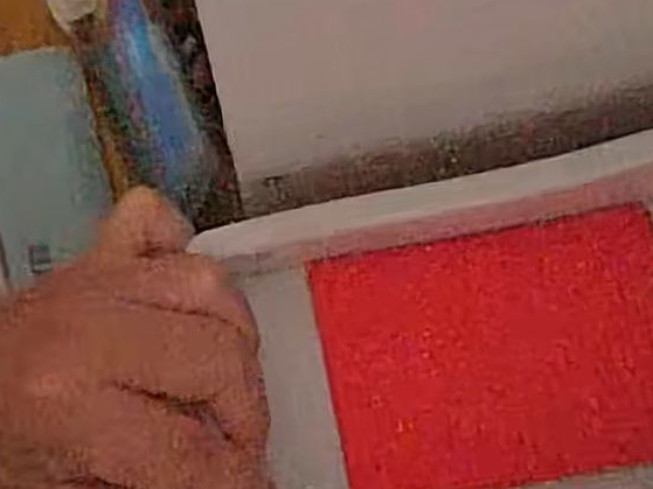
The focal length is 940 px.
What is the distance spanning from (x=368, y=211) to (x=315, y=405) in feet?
0.277

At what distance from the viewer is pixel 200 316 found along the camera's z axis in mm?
261

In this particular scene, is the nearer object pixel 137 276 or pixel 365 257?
pixel 137 276

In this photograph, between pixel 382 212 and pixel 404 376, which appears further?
pixel 404 376

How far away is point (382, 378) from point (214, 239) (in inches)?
2.87

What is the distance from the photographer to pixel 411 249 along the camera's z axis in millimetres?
305

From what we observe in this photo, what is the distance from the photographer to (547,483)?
0.952 ft

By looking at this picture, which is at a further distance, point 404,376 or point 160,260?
point 404,376

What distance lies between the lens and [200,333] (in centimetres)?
26.0

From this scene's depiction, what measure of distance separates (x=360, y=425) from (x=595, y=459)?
0.073 m

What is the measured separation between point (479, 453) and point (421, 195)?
87 mm

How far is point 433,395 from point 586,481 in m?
0.053

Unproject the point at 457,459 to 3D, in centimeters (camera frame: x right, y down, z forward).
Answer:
(4.1, 6.7, 29.5)

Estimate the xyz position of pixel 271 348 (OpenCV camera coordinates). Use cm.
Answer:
(-1.9, 3.5, 31.8)

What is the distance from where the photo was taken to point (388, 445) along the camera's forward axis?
0.296 m

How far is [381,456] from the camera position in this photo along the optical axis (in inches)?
11.58

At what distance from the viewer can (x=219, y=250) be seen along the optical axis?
0.893 ft

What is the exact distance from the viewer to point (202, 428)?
260 millimetres

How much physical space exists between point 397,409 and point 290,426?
40 mm

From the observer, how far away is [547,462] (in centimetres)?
29.3

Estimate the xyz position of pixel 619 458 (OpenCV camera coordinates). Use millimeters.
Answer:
(90, 66, 291)
